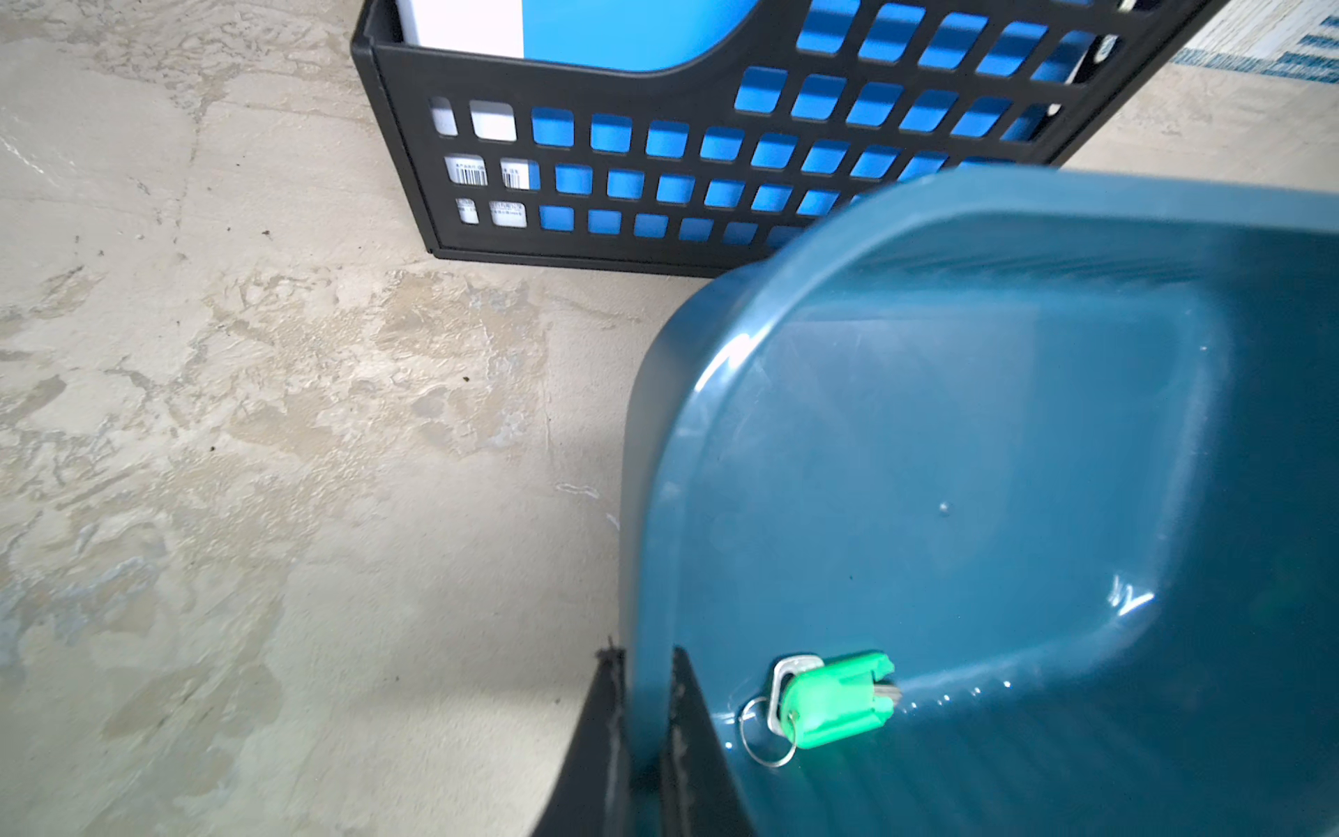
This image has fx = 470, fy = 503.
<question>how wide would u say the green-tagged key is
Report lengths in centimeters.</question>
<answer>about 2.5 cm</answer>
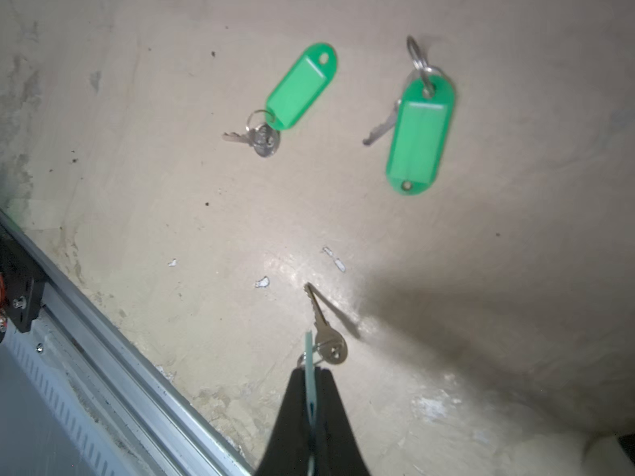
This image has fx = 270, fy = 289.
<question>how wide would u say the green tag at 309,76 is
Report lengths in centimeters.</question>
<answer>about 2.2 cm</answer>
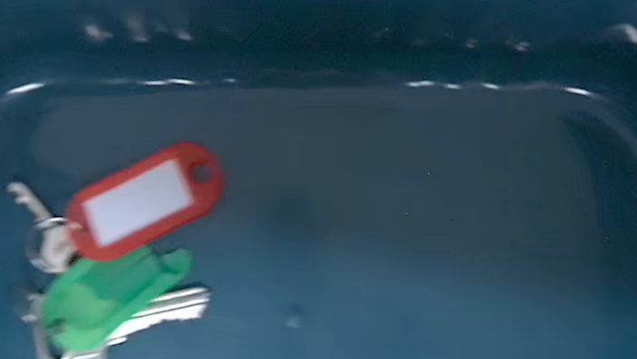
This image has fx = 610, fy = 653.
<question>how wide would u say the red tag is
Report lengths in centimeters.</question>
<answer>about 2.2 cm</answer>
